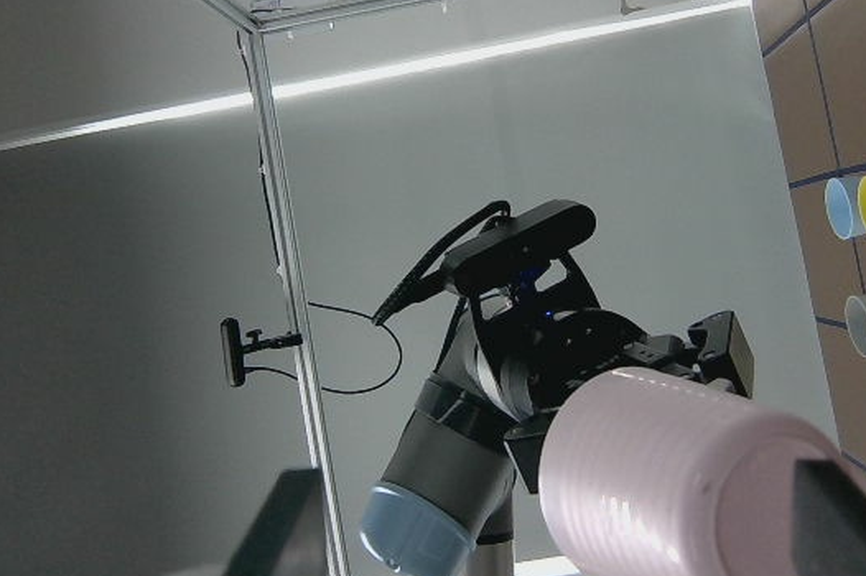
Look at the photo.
| the small pale pink plastic tumbler at column 667, row 473 forward offset from fingertips along the tool axis (centimetres) | 6.7 |
| fingertip-to-small pale pink plastic tumbler at column 667, row 473 lateral offset (centimetres; count right as positive) | 3.9 |
